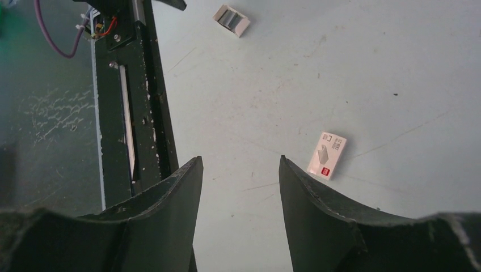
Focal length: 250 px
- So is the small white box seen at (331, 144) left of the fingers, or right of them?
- right
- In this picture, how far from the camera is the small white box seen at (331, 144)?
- 295 mm
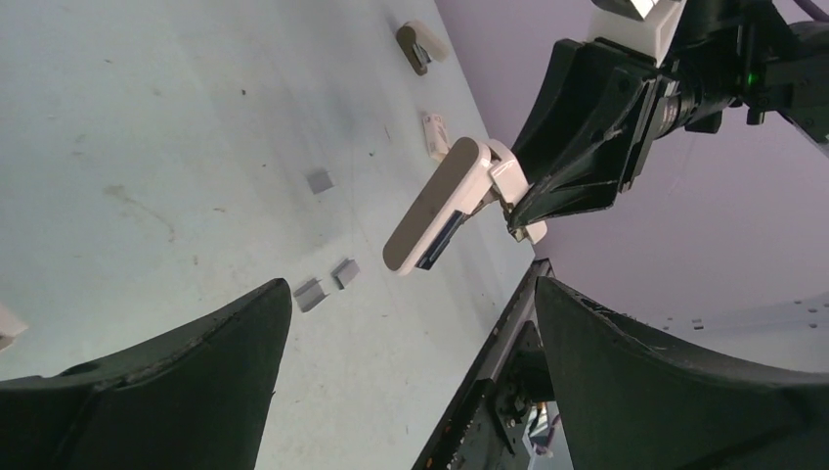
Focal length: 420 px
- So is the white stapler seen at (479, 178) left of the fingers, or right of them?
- right
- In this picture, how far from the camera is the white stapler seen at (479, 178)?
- 263 mm
